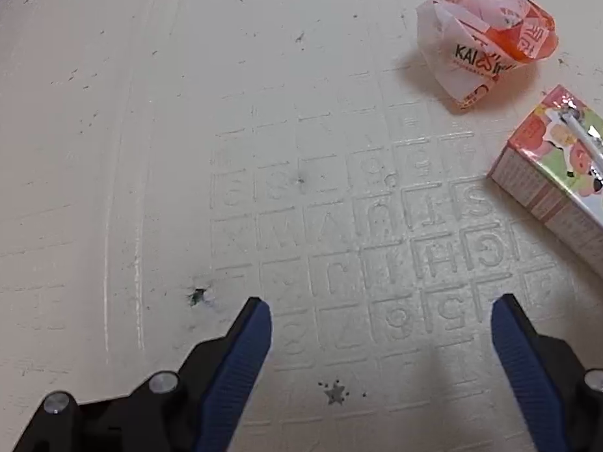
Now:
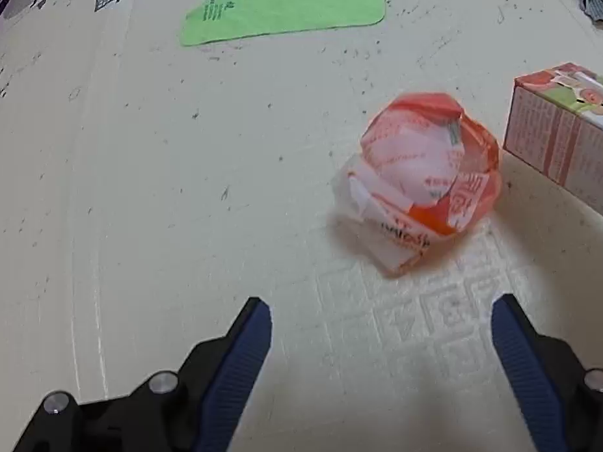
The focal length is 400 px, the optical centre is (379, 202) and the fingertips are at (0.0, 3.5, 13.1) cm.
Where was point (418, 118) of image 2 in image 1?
out of view
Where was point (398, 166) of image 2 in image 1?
out of view
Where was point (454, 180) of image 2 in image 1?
[523, 19]
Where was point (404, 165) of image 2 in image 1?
out of view
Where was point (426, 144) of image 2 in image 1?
out of view
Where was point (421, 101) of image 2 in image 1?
out of view
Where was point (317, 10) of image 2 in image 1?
out of view
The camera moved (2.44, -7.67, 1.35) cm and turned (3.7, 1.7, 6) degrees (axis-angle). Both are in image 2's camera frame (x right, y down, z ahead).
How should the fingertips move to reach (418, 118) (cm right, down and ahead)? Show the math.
In image 1: out of view, so can't triangulate
Depth by eye ~ 17.7 cm
Right of the camera = (x - centre x) * depth / focal length = (418 - 379) * 17.7 / 400 = 1.7 cm
Down from the camera = (y - centre y) * depth / focal length = (118 - 202) * 17.7 / 400 = -3.7 cm
From the fingertips = (right, down, depth) - fingertips = (1.7, -3.7, 17.7) - (0.0, 3.5, 13.1) = (1.7, -7.2, 4.6) cm
Is that point where the fingertips would close? no
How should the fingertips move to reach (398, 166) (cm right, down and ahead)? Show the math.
In image 1: out of view, so can't triangulate
Depth by eye ~ 16.7 cm
Right of the camera = (x - centre x) * depth / focal length = (398 - 379) * 16.7 / 400 = 0.8 cm
Down from the camera = (y - centre y) * depth / focal length = (166 - 202) * 16.7 / 400 = -1.5 cm
From the fingertips = (right, down, depth) - fingertips = (0.8, -1.5, 16.7) - (0.0, 3.5, 13.1) = (0.8, -5.0, 3.6) cm
Is that point where the fingertips would close? no
